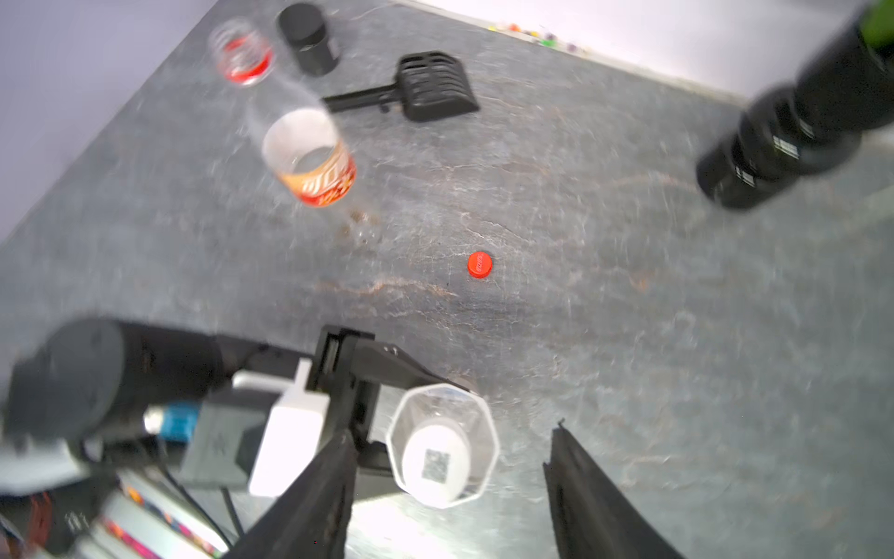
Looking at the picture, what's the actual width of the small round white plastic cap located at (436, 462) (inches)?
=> I'd put it at 1.2 in.
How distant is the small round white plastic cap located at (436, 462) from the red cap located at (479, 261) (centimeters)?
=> It comes to 26.6 cm.
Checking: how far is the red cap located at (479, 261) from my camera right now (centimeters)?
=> 38.2 cm from the camera.
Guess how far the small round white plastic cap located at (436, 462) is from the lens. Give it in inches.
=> I'd estimate 5.3 in.
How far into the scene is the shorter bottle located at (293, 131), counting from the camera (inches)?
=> It's 8.9 in away.
